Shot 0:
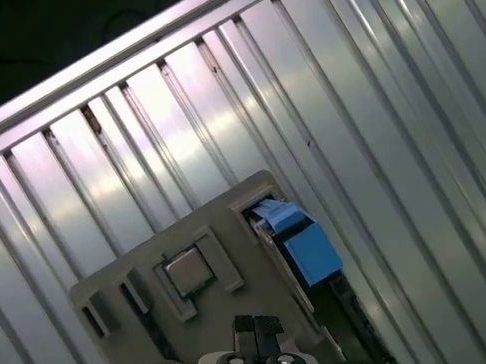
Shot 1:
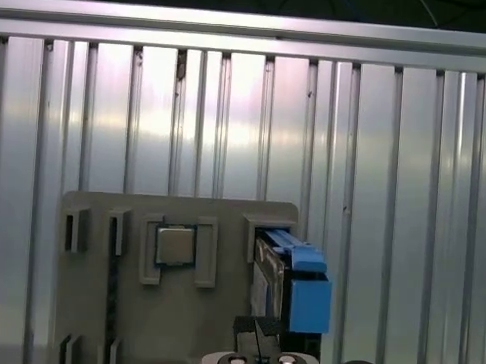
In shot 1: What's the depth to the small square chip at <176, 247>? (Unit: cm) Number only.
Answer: 33.6
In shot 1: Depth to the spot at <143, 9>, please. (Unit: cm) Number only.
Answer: 35.1
